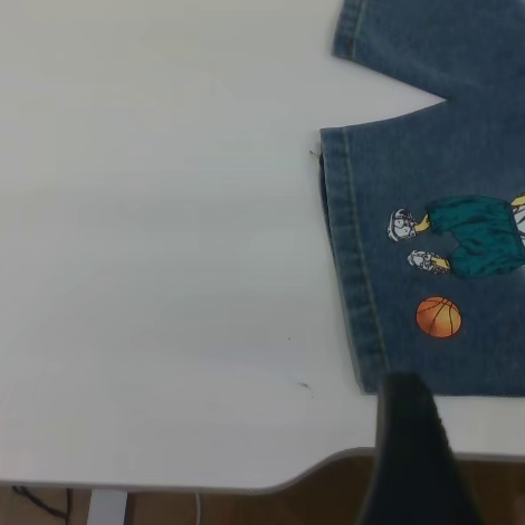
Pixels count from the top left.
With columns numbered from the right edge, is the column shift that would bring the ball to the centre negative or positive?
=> positive
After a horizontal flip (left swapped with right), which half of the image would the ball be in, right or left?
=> left
